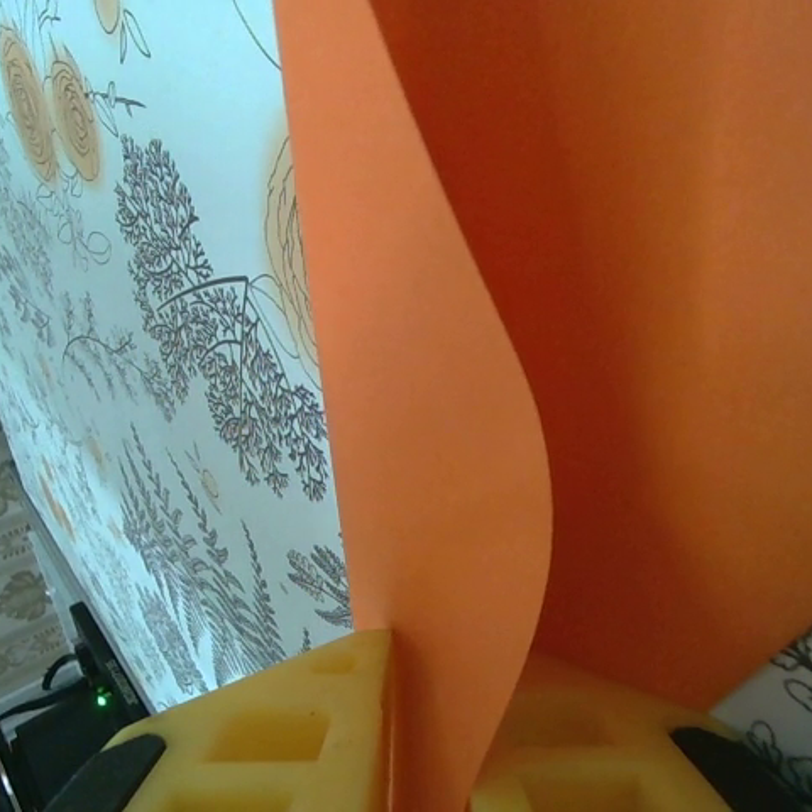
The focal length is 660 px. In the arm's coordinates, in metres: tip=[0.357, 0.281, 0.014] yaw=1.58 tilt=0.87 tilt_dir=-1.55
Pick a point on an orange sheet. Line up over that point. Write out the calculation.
Orange sheet: pixel (692, 190)
Where the gripper would land: (450, 634)
Gap right in the picture ~ 0.026 m
Gap up in the picture ~ 0.066 m
Picture right, in the arm's axes = (cos(yaw), sin(yaw)) = (cos(1.58), sin(1.58)) = (-0.009, 1.000)
Picture up, in the arm's axes = (-sin(yaw), cos(yaw)) = (-1.000, -0.009)
Move = gap right * picture right + gap up * picture up = 0.026 * (-0.009, 1.000) + 0.066 * (-1.000, -0.009) = (-0.066, 0.025) m
Target = tip + move = (0.357, 0.281) + (-0.066, 0.025) = (0.291, 0.306) m
Length of the move = sqrt((-0.066)**2 + 0.025**2) = 0.071 m
Lined up to begin with (within 0.02 m)? 0.071 >= 0.02, so no
